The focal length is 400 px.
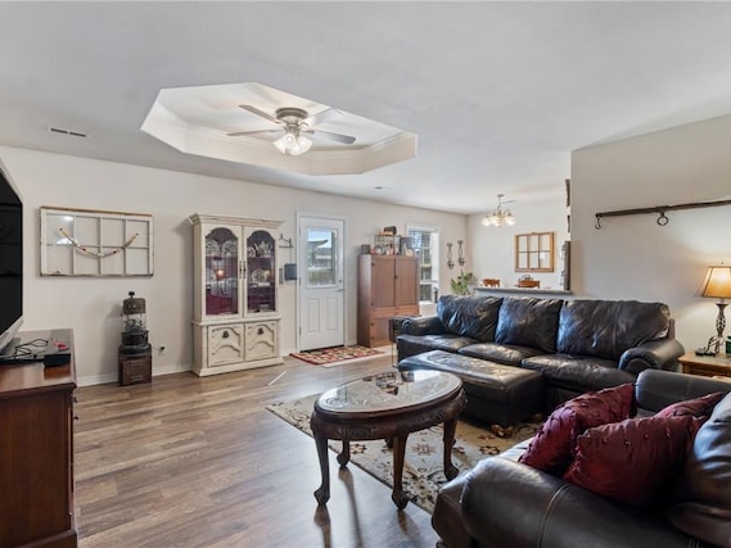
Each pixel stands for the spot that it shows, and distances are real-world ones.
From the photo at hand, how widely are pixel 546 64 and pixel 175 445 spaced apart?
352 centimetres

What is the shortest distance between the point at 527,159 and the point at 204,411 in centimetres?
420

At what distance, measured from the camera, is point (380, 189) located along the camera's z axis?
19.2ft

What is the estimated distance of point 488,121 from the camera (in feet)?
11.0

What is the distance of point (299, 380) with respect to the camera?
4457 mm

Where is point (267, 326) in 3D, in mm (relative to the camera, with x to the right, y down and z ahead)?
(-1267, 684, 5138)

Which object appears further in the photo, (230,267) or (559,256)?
(559,256)

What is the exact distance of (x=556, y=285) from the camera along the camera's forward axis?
7.11 metres

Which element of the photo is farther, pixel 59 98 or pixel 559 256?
pixel 559 256

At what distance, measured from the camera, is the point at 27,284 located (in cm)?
395

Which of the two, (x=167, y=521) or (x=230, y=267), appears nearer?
(x=167, y=521)

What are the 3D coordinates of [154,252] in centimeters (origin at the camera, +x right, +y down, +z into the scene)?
(-247, -26, 464)

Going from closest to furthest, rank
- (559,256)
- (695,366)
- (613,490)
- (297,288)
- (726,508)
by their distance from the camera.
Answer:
(726,508), (613,490), (695,366), (297,288), (559,256)

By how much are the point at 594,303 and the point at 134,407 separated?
4.33 m

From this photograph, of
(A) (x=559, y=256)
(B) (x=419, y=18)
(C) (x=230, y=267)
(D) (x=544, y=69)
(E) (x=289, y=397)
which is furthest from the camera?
(A) (x=559, y=256)

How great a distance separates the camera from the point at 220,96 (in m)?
3.29

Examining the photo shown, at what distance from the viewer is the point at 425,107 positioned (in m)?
3.05

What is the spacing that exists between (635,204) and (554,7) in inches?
105

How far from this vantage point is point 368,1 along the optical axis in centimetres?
183

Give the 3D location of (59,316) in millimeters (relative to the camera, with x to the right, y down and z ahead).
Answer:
(-3168, 440, 4093)

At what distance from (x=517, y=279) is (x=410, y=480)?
617 centimetres

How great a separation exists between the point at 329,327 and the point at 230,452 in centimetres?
358

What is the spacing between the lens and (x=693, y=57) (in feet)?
7.77
